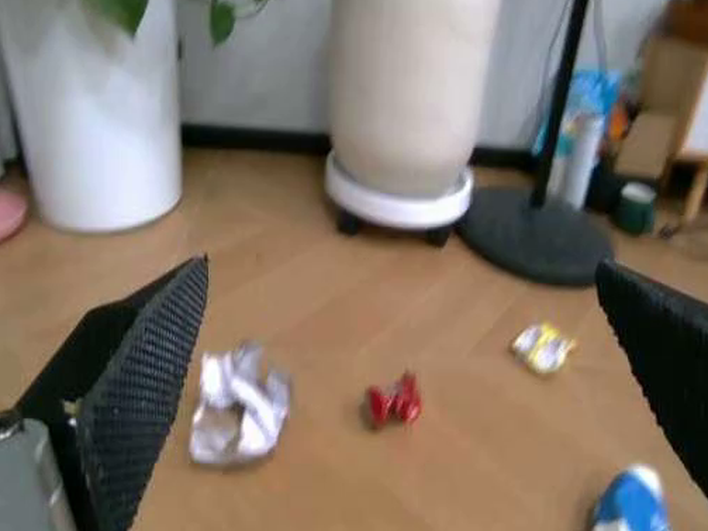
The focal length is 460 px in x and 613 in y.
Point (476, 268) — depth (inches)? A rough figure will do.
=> 43 inches or so.
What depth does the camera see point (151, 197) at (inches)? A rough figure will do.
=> 43 inches or so.
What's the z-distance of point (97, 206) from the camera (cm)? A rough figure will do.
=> The depth is 103 centimetres.
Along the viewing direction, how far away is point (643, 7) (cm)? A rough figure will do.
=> The camera is 146 centimetres from point (643, 7).
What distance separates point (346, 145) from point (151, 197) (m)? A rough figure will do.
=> It's about 0.49 metres.
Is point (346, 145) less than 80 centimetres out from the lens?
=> no
